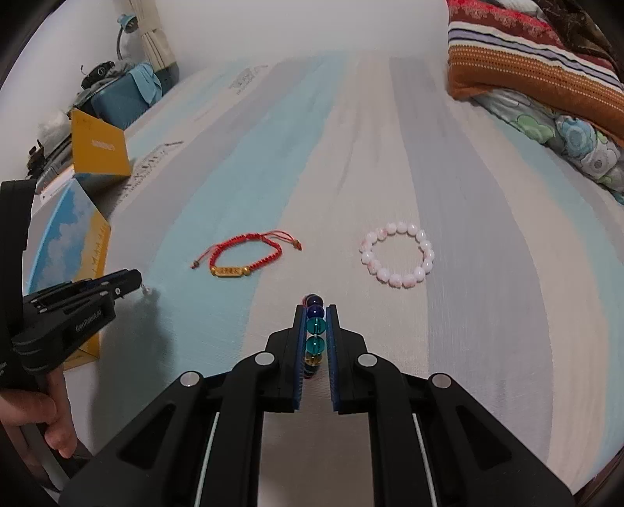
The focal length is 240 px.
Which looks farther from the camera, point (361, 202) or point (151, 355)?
point (361, 202)

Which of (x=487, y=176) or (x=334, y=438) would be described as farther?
(x=487, y=176)

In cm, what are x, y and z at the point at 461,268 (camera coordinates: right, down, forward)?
(14.1, 1.4, 20.6)

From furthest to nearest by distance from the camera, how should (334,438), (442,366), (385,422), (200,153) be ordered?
(200,153) → (442,366) → (334,438) → (385,422)

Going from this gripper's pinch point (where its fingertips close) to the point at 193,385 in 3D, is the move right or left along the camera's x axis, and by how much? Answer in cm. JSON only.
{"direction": "left", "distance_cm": 3.9}

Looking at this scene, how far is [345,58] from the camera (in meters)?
0.708

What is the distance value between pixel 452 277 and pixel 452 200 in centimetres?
11.5

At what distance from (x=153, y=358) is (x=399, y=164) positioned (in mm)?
383

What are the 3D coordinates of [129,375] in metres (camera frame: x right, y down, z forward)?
(-0.192, 0.123, 0.163)

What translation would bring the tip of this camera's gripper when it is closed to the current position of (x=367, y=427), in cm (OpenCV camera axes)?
(3.4, 8.8, 0.9)

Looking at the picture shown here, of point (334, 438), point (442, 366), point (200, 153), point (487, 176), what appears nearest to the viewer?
point (334, 438)

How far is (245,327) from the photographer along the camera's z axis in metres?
0.189

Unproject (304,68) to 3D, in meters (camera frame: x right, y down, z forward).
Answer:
(-0.054, -0.680, 0.685)

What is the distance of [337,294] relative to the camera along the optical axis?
0.662 ft

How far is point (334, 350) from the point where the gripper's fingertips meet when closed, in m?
0.047

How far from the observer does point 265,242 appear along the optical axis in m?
0.236

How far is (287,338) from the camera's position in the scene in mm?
90

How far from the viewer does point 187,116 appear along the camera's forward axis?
57.0 centimetres

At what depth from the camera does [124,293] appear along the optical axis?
154 millimetres

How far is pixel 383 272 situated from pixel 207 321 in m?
0.163

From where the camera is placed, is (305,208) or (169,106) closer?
(305,208)

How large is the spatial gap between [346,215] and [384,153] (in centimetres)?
15.5

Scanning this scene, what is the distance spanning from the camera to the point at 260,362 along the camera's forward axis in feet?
0.233

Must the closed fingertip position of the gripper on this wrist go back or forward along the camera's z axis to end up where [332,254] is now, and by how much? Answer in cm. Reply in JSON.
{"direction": "forward", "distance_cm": 9.7}

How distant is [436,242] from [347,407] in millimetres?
208

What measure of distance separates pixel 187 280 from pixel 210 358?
0.285 feet

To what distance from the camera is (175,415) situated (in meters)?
0.044
